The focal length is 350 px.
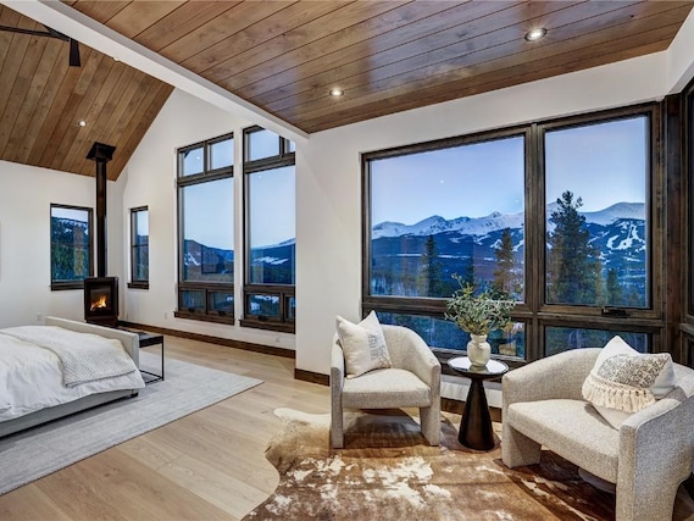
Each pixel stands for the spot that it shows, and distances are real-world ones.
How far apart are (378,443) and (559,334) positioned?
1.66 metres

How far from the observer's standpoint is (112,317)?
5.72m

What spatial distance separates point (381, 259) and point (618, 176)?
2059mm

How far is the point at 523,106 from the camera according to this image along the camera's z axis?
2.92 m

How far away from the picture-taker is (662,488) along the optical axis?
172 centimetres

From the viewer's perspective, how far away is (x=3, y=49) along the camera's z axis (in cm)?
457

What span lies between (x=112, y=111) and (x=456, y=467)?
7.29 m

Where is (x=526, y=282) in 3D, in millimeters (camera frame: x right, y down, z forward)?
(1486, 182, 2970)

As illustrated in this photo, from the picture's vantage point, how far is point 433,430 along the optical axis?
102 inches

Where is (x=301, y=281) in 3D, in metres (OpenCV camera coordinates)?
(-0.53, 0.24, 4.06)

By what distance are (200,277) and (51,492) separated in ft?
14.1

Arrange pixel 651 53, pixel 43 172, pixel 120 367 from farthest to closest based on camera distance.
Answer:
pixel 43 172 → pixel 120 367 → pixel 651 53

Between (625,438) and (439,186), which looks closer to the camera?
(625,438)

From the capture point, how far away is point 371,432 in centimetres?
278

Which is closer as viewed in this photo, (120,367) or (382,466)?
(382,466)

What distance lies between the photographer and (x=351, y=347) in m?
2.85

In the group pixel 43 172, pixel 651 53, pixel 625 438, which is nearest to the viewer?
pixel 625 438

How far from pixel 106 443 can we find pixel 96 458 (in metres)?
0.19

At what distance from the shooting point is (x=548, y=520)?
1.86 metres

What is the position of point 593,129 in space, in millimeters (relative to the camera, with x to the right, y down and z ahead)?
(1904, -1011, 2782)

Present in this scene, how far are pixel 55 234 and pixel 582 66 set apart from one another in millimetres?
8109

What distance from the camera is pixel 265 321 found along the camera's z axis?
17.0 feet

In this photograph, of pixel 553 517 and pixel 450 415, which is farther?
pixel 450 415
